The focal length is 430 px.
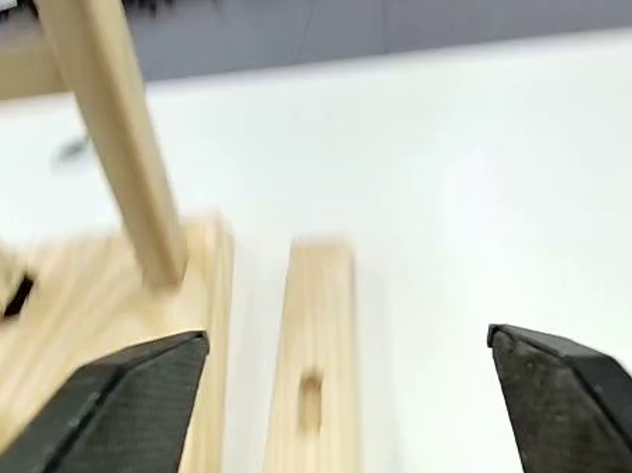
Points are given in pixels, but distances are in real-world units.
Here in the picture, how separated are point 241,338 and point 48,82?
0.14 m

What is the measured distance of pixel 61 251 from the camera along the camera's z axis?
298 mm

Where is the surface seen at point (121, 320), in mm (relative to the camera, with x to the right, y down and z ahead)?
(-108, 48, 247)

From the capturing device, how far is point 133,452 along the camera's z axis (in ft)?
0.23

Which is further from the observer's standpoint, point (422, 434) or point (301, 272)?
point (301, 272)

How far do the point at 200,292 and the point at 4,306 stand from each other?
11.7 centimetres

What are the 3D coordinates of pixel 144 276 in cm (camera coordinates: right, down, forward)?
(-9.8, 2.4, 25.6)

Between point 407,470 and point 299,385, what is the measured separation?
6.1 centimetres

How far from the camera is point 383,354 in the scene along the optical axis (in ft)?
0.70

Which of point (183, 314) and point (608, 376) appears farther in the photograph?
point (183, 314)

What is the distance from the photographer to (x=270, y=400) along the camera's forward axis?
210 millimetres

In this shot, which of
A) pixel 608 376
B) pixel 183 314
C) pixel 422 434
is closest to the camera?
pixel 608 376

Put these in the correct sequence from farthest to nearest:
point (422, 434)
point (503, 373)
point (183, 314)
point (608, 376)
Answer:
point (183, 314) > point (422, 434) > point (503, 373) > point (608, 376)

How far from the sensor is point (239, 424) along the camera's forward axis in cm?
20.5

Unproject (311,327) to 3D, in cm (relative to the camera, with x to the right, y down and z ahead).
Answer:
(-0.2, 4.7, 21.5)

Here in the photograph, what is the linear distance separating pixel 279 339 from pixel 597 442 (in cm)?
17.3

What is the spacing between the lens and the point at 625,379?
0.06 meters

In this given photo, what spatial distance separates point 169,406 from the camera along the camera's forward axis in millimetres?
83

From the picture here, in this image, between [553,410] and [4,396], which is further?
[4,396]

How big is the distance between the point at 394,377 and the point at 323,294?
0.191ft

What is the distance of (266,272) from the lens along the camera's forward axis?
0.909 feet

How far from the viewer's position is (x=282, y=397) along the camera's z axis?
7.47 inches

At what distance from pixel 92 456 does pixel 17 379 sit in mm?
217
